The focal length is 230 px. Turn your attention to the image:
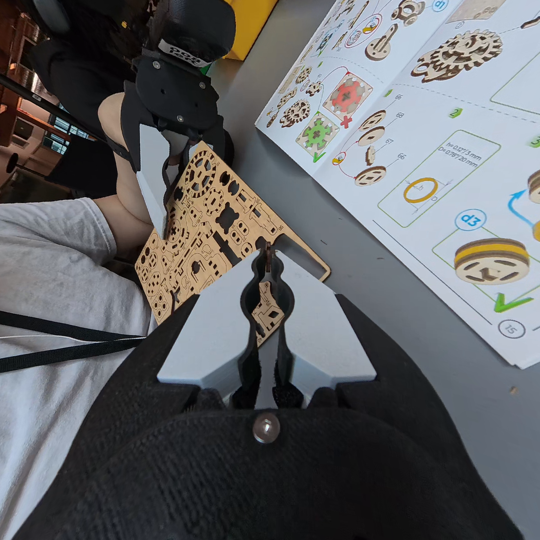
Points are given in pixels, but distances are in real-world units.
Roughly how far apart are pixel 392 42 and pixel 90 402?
1.328 ft

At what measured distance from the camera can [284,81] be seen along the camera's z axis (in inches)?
9.61

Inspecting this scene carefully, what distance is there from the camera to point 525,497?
68mm

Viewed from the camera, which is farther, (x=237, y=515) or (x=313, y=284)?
(x=313, y=284)

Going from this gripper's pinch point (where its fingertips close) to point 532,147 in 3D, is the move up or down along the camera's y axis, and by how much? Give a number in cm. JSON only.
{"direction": "up", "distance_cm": 3.5}

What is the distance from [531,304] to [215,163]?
214mm

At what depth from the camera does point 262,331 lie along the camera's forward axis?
0.163 meters

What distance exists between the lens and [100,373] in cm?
26.5

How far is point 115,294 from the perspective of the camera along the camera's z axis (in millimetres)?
344

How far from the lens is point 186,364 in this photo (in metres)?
0.068

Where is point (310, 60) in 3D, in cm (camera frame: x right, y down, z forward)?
(3.7, -18.9, 20.4)

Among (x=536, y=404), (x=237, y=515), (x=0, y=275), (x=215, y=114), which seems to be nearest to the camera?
(x=237, y=515)

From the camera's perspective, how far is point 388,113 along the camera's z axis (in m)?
0.137

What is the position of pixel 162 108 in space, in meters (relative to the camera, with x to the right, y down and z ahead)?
(-0.097, -0.145, 0.204)

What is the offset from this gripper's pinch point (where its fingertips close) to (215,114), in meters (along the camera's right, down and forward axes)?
(-0.054, -0.145, 0.078)

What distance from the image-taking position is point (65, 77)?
746 millimetres

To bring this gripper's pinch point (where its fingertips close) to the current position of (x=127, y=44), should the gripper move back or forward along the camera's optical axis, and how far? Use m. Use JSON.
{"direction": "forward", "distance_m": 0.694}

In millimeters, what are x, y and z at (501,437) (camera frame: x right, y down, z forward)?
(76, 55, 75)

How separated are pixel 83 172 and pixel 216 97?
4.052ft

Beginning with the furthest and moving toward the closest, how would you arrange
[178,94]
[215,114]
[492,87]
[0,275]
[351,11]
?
[0,275] > [215,114] > [178,94] > [351,11] > [492,87]

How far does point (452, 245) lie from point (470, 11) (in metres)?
0.131

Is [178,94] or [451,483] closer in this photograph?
[451,483]

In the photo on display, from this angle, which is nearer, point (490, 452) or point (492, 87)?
point (490, 452)

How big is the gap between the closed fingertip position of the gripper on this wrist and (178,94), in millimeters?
180

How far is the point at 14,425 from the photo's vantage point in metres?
0.204

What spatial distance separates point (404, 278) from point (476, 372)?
0.145 ft

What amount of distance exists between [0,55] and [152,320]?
25.390 ft
